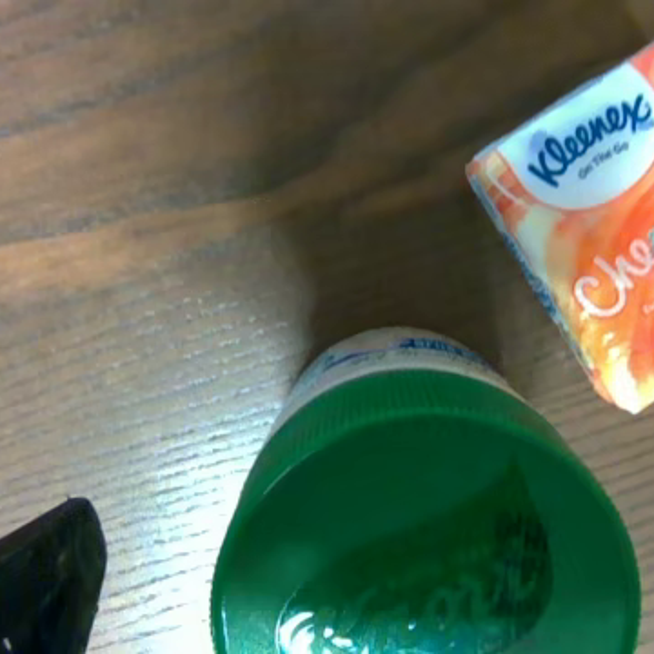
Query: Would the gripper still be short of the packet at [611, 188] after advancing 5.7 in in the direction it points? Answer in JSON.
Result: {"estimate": false}
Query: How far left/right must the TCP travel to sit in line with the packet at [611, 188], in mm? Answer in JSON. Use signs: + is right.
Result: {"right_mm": 52}
